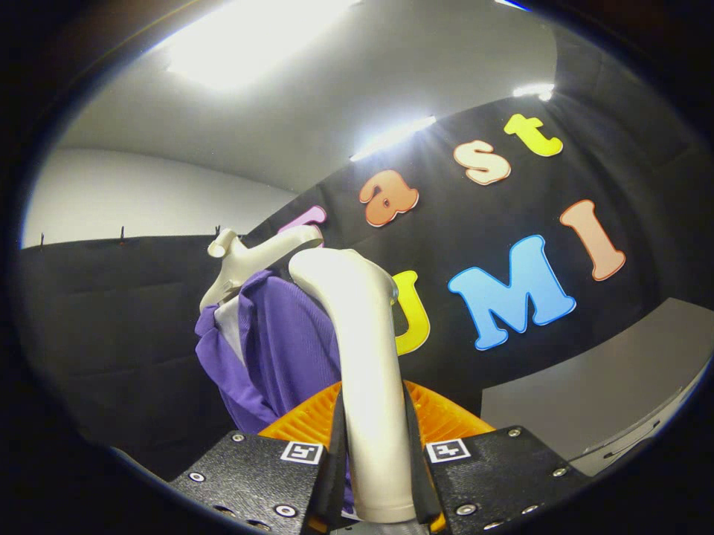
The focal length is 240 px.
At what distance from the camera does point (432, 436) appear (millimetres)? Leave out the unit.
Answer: 66
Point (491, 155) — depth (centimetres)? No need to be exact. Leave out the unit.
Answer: 66
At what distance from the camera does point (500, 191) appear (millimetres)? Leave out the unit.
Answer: 642
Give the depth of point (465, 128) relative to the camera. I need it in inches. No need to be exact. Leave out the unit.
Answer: 28
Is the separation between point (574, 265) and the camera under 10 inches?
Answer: No.
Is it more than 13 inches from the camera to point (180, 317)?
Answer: Yes.
